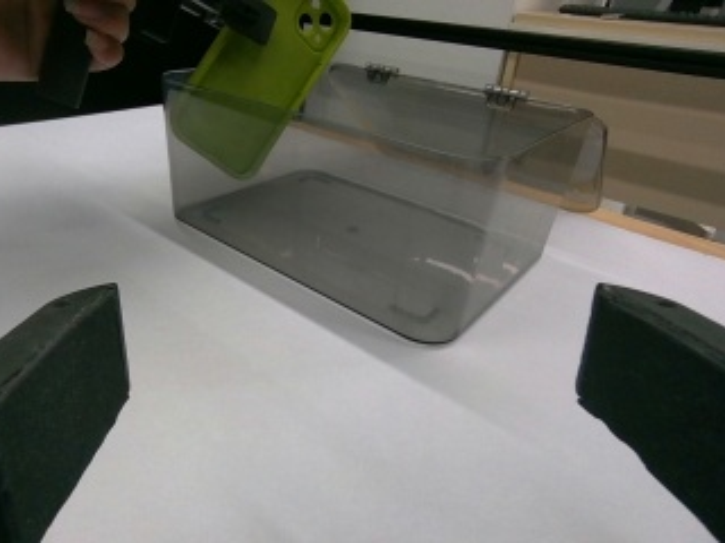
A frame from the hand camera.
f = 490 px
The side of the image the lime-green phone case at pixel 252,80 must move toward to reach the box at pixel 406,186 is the right.
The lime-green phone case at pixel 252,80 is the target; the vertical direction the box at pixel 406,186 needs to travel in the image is up.
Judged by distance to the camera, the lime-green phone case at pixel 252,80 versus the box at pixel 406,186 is farther.
